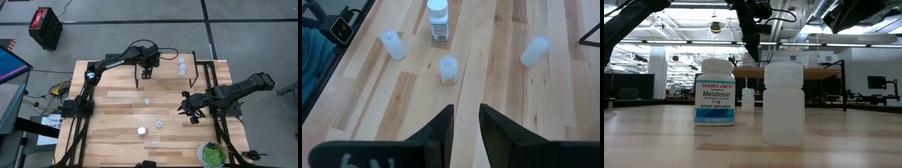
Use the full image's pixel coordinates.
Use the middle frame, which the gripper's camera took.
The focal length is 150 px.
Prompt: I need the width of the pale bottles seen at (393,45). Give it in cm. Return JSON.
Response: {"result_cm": 3.3}

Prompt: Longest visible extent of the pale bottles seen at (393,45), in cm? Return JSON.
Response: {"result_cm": 6.4}

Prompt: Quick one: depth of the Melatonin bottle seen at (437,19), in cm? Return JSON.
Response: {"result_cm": 29.4}

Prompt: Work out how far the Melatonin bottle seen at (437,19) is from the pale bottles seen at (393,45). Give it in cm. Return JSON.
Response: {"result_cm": 9.9}

